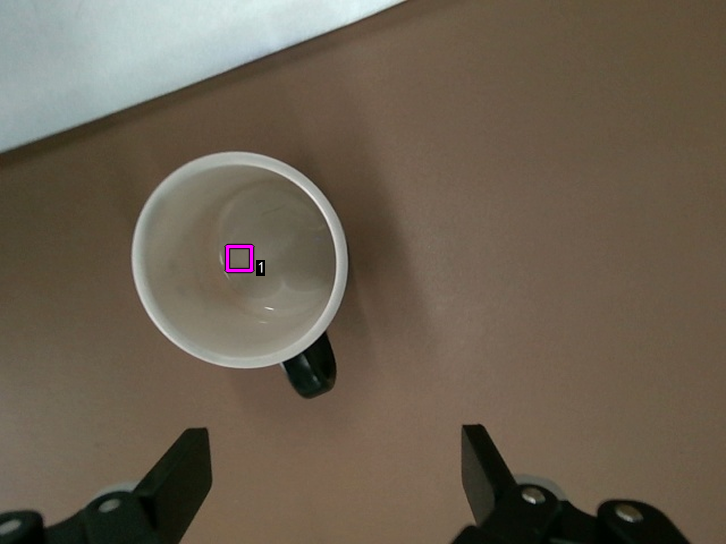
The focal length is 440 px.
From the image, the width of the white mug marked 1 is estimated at 3.8 in.
